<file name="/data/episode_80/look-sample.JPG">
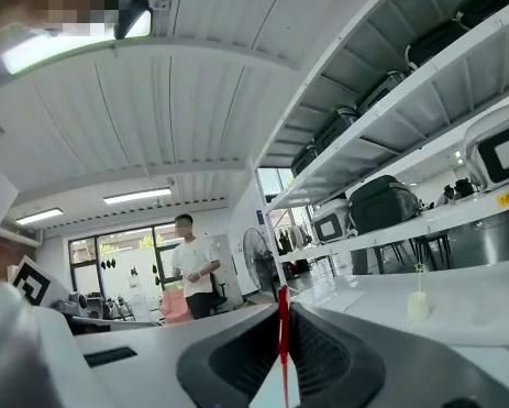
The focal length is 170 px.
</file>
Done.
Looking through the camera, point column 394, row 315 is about 1.5 ft away.
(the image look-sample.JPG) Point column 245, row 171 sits 11.0 ft from the camera.
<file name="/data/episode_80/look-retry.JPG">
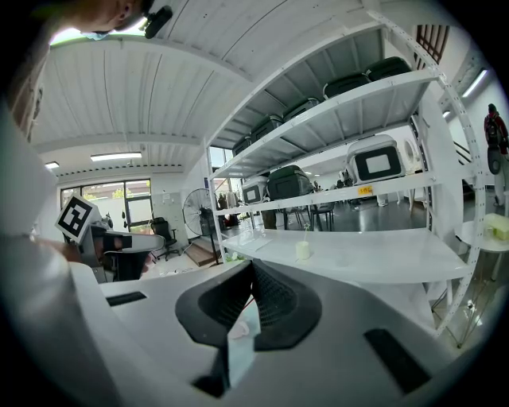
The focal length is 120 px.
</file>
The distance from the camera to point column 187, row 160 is 12.4 ft.
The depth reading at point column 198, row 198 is 6.3 ft.
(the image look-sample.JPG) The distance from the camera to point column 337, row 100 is 3.0 ft.
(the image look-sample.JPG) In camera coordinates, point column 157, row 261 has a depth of 13.2 ft.
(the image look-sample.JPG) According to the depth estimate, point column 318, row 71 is 2.2 ft from the camera.
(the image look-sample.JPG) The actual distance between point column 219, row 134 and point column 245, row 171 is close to 3.3 ft.
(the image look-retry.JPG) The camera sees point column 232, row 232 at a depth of 12.1 ft.
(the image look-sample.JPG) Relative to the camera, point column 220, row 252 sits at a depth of 12.9 ft.
